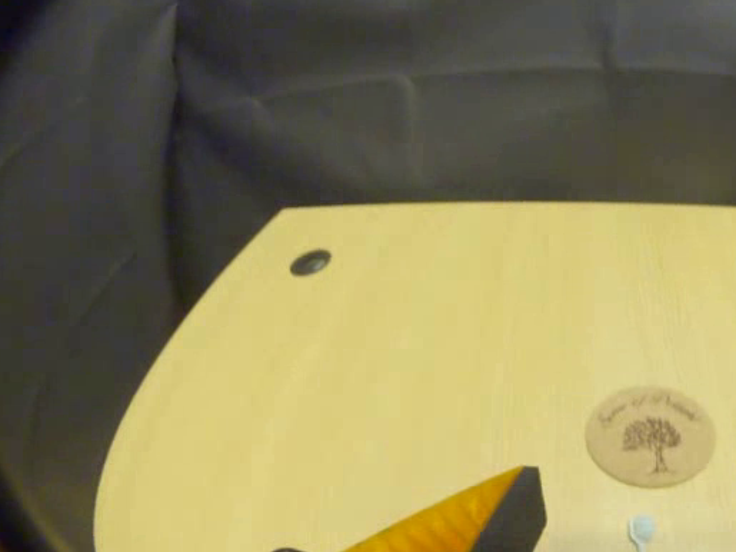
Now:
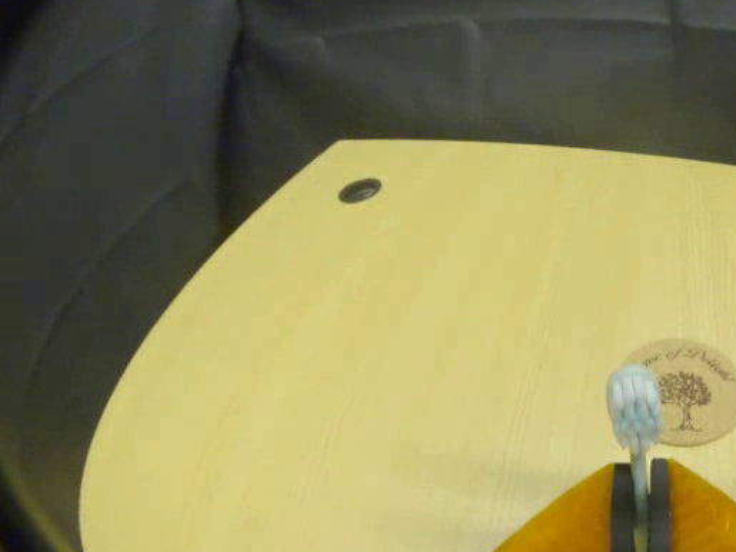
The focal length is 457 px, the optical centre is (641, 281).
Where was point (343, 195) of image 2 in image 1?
[295, 267]
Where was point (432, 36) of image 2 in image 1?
[368, 96]
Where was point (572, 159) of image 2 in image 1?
[516, 212]
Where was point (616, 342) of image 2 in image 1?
[582, 395]
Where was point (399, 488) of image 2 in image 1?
out of view
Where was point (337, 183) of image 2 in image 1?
[288, 256]
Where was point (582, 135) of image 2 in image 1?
[524, 186]
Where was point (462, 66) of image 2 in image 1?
[400, 125]
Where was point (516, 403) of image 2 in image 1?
[492, 465]
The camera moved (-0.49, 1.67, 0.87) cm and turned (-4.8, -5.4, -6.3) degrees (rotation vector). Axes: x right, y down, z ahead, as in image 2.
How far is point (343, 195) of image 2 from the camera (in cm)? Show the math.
Match in image 1: (295, 267)
Lens distortion: too large to triangulate
Estimated depth: about 51.6 cm
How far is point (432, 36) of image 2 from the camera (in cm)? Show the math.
Match in image 1: (368, 96)
Lens distortion: too large to triangulate
Estimated depth: about 58.0 cm
